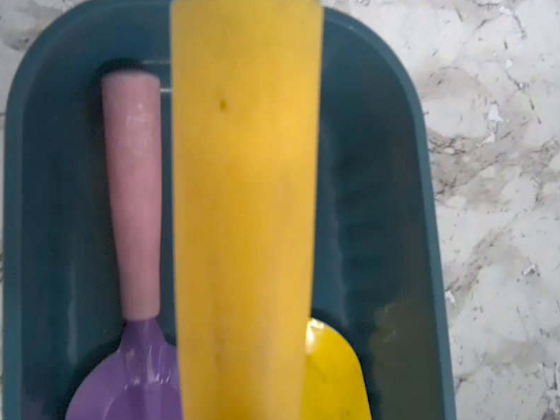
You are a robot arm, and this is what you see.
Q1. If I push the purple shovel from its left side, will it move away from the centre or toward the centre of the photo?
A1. toward the centre

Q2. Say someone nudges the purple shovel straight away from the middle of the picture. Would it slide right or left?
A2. left

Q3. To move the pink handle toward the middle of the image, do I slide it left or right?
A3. right

